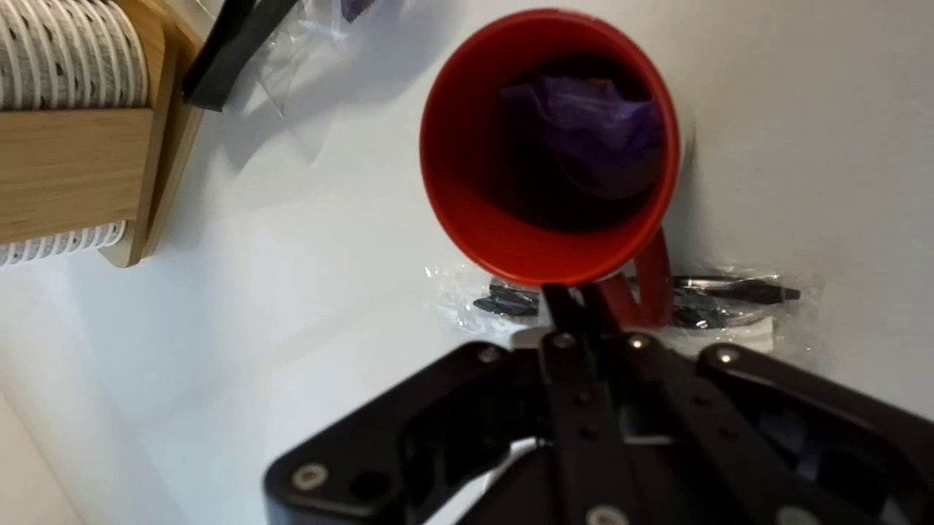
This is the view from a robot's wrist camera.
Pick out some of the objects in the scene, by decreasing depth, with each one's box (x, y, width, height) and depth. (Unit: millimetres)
1. wooden holder: [0, 0, 201, 267]; 347 mm
2. clear plastic bag: [250, 0, 128, 114]; 315 mm
3. clear plastic bag: [426, 264, 397, 101]; 244 mm
4. black pen: [673, 276, 128, 29]; 242 mm
5. red mug: [420, 9, 270, 318]; 214 mm
6. purple plastic packet: [500, 76, 163, 123]; 199 mm

